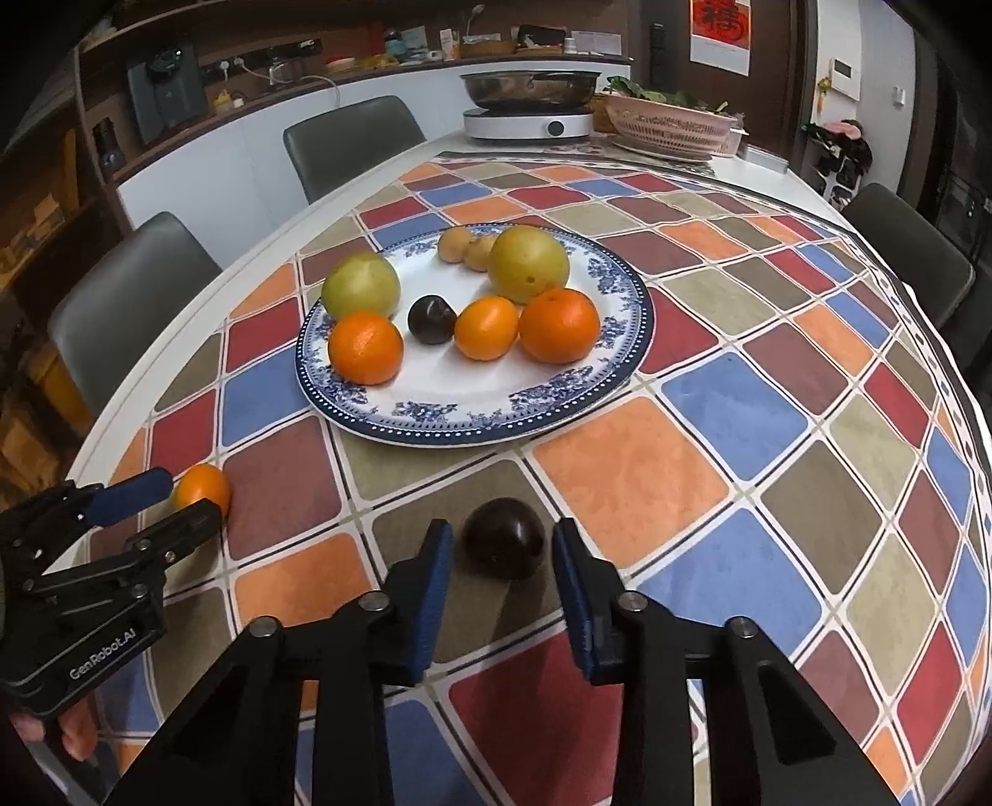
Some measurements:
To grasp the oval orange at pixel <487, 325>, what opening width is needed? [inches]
roughly 1.2 inches
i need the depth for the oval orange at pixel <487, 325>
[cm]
roughly 18.2 centimetres
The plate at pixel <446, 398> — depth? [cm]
roughly 18.1 centimetres
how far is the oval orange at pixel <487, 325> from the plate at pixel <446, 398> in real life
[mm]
roughly 41 millimetres
